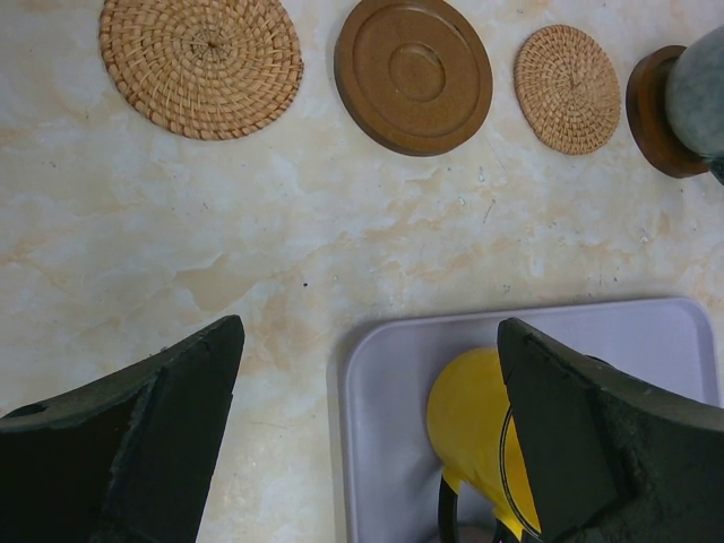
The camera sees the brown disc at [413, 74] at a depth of 0.287 m.
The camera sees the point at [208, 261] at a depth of 0.243 m.
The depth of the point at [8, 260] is 0.213 m.
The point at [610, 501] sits 0.080 m from the camera.
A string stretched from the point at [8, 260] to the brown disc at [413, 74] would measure 0.250 m.
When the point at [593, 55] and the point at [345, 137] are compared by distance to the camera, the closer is the point at [345, 137].
